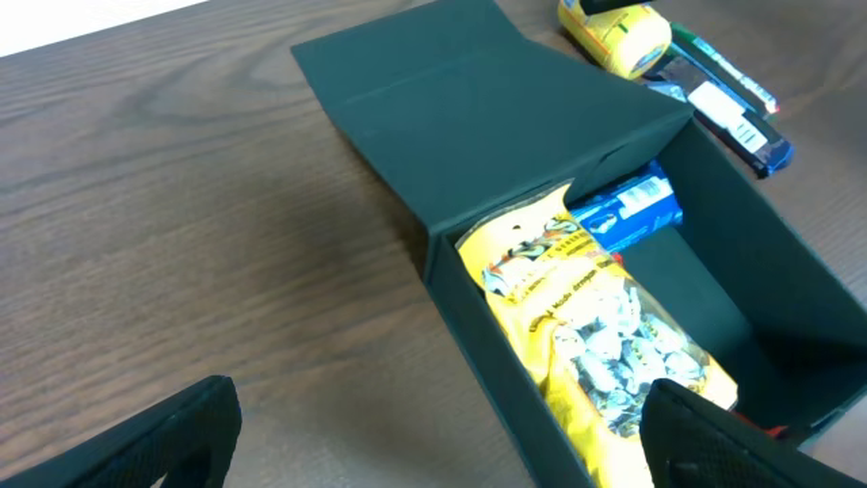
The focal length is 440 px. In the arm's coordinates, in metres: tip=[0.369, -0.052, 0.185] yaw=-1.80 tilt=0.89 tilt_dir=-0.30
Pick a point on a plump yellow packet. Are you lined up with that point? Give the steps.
Plump yellow packet: pixel (598, 340)
Going straight down, the gripper lands at: (405, 431)
Gap right in the picture ≈ 0.097 m
Gap up in the picture ≈ 0.043 m
Picture right, in the arm's axes = (cos(yaw), sin(yaw)) = (cos(-1.80), sin(-1.80)) = (-0.227, -0.974)
Picture up, in the arm's axes = (-sin(yaw), cos(yaw)) = (0.974, -0.227)
Move = gap right · picture right + gap up · picture up = 0.097 · (-0.227, -0.974) + 0.043 · (0.974, -0.227) = (0.020, -0.104) m
Target = tip + move = (0.369, -0.052) + (0.020, -0.104) = (0.389, -0.156) m
Distance to move = √(0.020² + (-0.104)²) = 0.106 m
Lined up (within 0.02 m)? 0.106 ≥ 0.02, so no
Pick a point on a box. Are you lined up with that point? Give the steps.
Box: pixel (482, 119)
Going straight down, the gripper lands at: (405, 431)
Gap right in the picture ≈ 0.045 m
Gap up in the picture ≈ 0.205 m
Picture right, in the arm's axes = (cos(yaw), sin(yaw)) = (cos(-1.80), sin(-1.80)) = (-0.227, -0.974)
Picture up, in the arm's axes = (-sin(yaw), cos(yaw)) = (0.974, -0.227)
Move = gap right · picture right + gap up · picture up = 0.045 · (-0.227, -0.974) + 0.205 · (0.974, -0.227) = (0.189, -0.090) m
Target = tip + move = (0.369, -0.052) + (0.189, -0.090) = (0.558, -0.142) m
Distance to move = √(0.189² + (-0.090)²) = 0.209 m
Lined up (within 0.02 m)? 0.209 ≥ 0.02, so no
